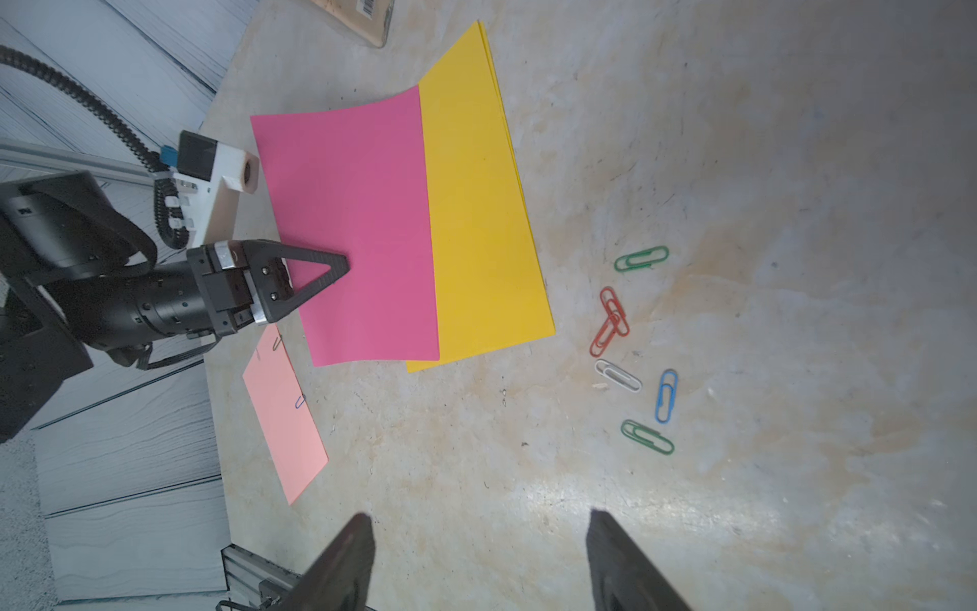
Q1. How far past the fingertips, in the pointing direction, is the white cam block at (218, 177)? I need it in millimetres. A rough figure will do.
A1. roughly 215 millimeters

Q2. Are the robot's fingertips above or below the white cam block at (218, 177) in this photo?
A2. below

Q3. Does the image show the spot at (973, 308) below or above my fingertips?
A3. above

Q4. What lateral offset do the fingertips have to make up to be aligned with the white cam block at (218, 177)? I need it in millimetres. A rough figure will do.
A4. 204 millimeters left

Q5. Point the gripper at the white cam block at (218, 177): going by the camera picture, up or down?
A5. up

